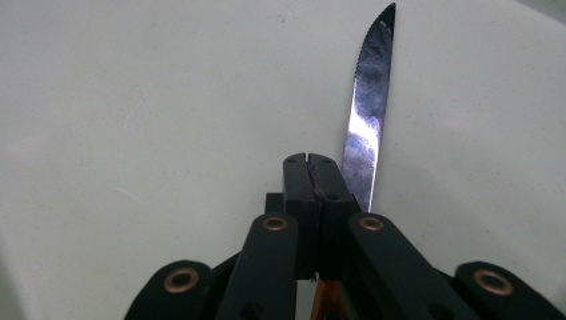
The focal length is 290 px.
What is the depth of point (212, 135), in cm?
13.5
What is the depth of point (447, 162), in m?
0.114
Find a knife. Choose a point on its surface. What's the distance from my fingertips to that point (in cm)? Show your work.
Where the fingertips would meet: at (305, 176), depth ≈ 11.2 cm
Knife: at (369, 111), depth ≈ 12.8 cm
Forward = object depth - fingertip depth = 12.8 - 11.2 = 1.6 cm
Right of the fingertips ≈ 2.9 cm
Down from the fingertips ≈ -2.8 cm
Distance = sqrt(forward^2 + right^2 + down^2) = sqrt(1.6^2 + 2.9^2 + (-2.8)^2) = 4.3 cm
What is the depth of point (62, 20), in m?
0.184
